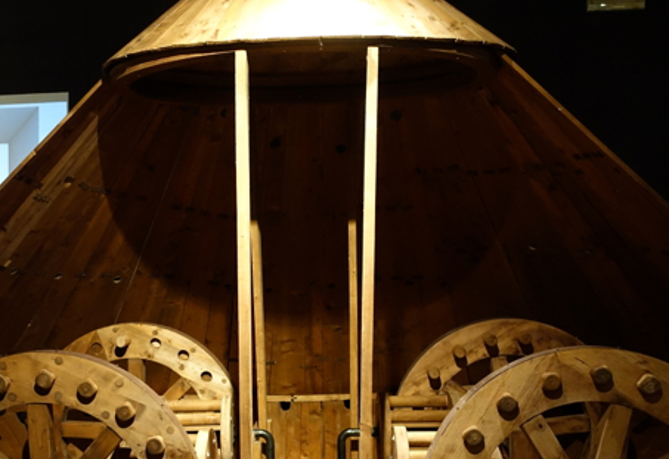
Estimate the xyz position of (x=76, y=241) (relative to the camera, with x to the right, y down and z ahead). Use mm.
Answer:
(-1213, 53, 3733)

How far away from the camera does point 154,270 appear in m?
4.21

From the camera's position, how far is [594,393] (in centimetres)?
261

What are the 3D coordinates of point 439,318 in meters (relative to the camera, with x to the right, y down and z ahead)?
(0.57, 0.48, 4.43)

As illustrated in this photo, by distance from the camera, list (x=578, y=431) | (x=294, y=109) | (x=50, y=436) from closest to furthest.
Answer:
(x=50, y=436), (x=578, y=431), (x=294, y=109)

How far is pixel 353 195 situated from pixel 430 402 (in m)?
1.03

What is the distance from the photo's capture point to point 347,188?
13.4 ft

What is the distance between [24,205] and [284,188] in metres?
1.48

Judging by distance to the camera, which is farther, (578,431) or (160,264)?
(160,264)

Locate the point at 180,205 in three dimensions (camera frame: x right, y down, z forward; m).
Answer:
(-0.79, -0.12, 4.16)

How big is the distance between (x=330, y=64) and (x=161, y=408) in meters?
1.99

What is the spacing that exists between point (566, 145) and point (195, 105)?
1655mm

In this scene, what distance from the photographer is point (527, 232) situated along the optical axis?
3.97 m

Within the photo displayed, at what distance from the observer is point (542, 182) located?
3686mm

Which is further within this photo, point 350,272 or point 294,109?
point 294,109

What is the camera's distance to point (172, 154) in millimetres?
4005

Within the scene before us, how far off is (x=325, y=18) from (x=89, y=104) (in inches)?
37.5

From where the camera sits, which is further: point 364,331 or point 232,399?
point 232,399

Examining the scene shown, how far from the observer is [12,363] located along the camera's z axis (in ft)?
8.66

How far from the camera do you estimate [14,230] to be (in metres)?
3.28

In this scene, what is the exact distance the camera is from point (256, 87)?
4.03m

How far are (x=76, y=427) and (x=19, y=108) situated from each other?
7.29ft

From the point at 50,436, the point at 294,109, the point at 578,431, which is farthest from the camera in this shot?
the point at 294,109
